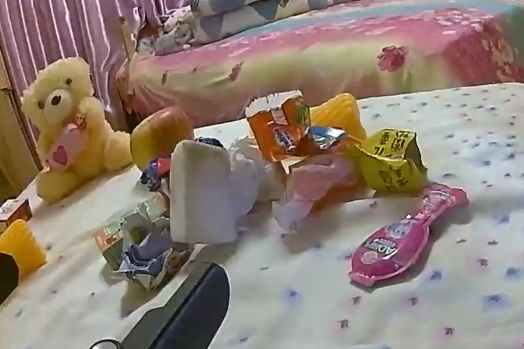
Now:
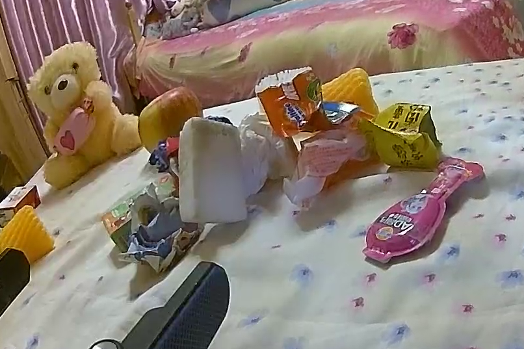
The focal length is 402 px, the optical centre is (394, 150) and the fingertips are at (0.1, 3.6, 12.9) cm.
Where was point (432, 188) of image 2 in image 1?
[416, 214]
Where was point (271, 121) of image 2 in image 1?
[260, 145]
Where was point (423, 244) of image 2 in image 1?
[406, 268]
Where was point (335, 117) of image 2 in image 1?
[323, 143]
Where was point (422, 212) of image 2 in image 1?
[406, 237]
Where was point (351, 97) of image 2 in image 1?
[339, 122]
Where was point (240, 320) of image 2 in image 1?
[230, 339]
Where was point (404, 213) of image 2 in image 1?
[388, 238]
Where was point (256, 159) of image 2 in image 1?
[246, 181]
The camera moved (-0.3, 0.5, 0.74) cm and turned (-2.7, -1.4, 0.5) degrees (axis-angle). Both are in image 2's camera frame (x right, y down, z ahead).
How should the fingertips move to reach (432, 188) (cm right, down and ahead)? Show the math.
Same point in image 1: (416, 214)
Lens distortion: small
Corrected for the turn = (416, 214) rotated by (2.7, 1.4, -0.5) degrees = (426, 195)
Shift in y = 195 - 188 = 7 px, too small to triangulate
Depth by eye ≈ 27.8 cm
Right of the camera = (x - centre x) * depth / focal length = (432 - 394) * 27.8 / 402 = 2.6 cm
Down from the camera = (y - centre y) * depth / focal length = (188 - 150) * 27.8 / 402 = 2.6 cm
From the fingertips = (right, down, depth) - fingertips = (2.6, 2.6, 27.8) - (0.1, 3.6, 12.9) = (2.5, -1.0, 14.9) cm
Between the fingers? no
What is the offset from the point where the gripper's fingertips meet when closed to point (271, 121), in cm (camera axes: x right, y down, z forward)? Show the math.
Same point in image 1: (260, 145)
Lens distortion: small
Corrected for the turn = (260, 145) rotated by (2.7, 1.4, -0.5) degrees = (271, 127)
Shift in y = 127 - 121 = 6 px, too small to triangulate
Depth by eye ≈ 29.2 cm
Right of the camera ≈ -9.3 cm
Down from the camera ≈ -2.2 cm
From the fingertips = (right, down, depth) - fingertips = (-9.3, -2.2, 29.2) - (0.1, 3.6, 12.9) = (-9.4, -5.8, 16.3) cm
Between the fingers? no
